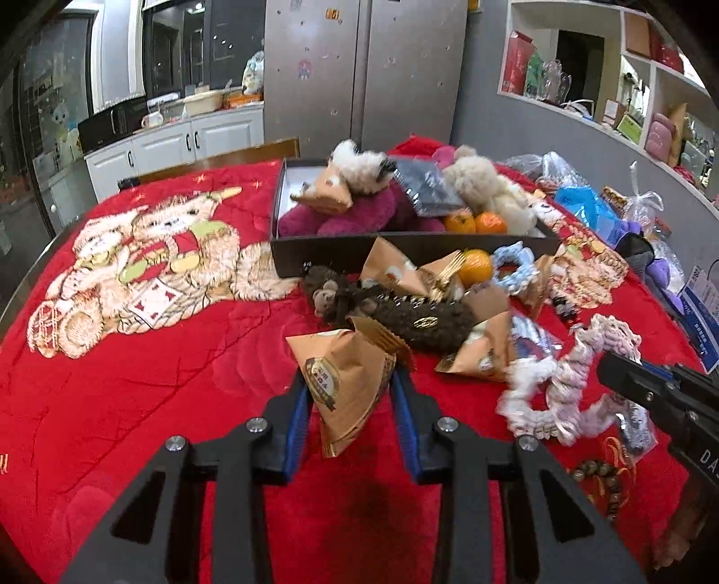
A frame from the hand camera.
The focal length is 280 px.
The z-distance from the camera to point 203,315 is 19.0 cm.
Checking point 231,142 against point 408,508, the farther from the camera turns out to be point 231,142.
The z-distance from the camera to point 149,335 is 17.2 cm.
Point 370,97 is at a depth of 97.1 cm.
